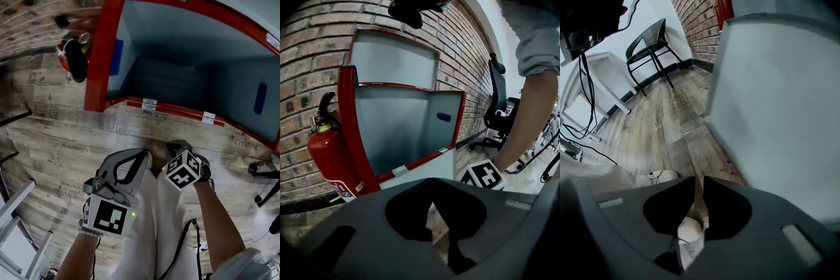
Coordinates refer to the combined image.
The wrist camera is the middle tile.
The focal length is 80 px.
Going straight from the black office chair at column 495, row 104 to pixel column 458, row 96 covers 66.0 cm.
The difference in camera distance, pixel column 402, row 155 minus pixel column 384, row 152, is 6.6 cm.
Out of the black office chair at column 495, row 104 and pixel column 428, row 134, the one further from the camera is the black office chair at column 495, row 104.
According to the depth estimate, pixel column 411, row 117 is 37.0 cm from the camera.
